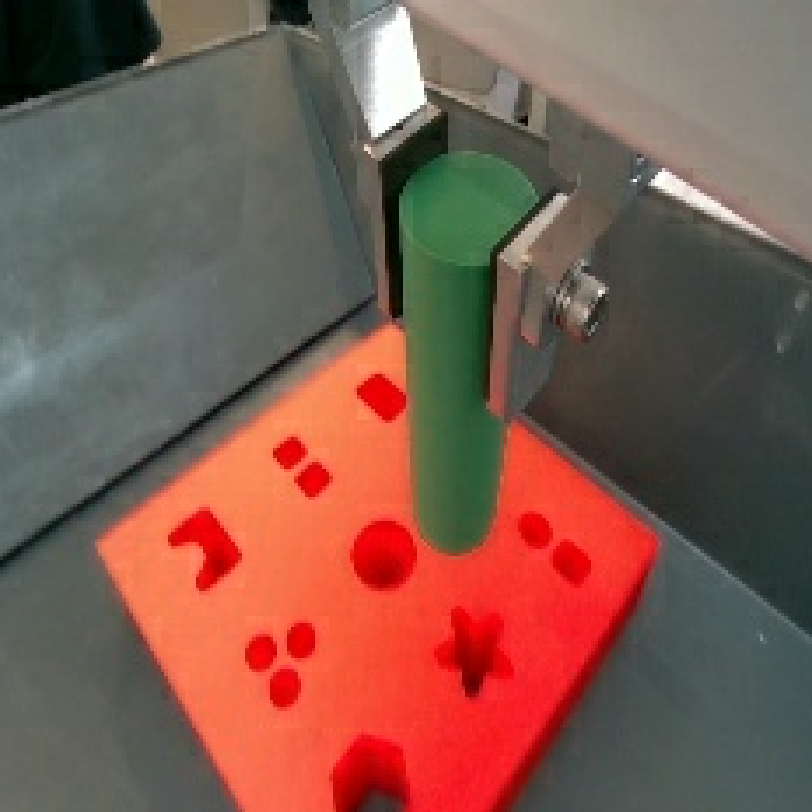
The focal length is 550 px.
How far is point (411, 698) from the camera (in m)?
0.259
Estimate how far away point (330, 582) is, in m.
0.293
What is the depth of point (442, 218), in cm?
12.0
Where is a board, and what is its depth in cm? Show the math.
Pixel: (344, 666)
Opposite edges: (215, 758), (585, 475)
Size in the image = √((585 - 215)² + (758 - 475)²) = 466 px
Real size ≈ 23.1 cm
Depth = focal length × real size / size in the image = 550 × 23.1 / 466 = 27.3 cm
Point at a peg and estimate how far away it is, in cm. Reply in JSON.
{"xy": [460, 386], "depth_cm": 13.5}
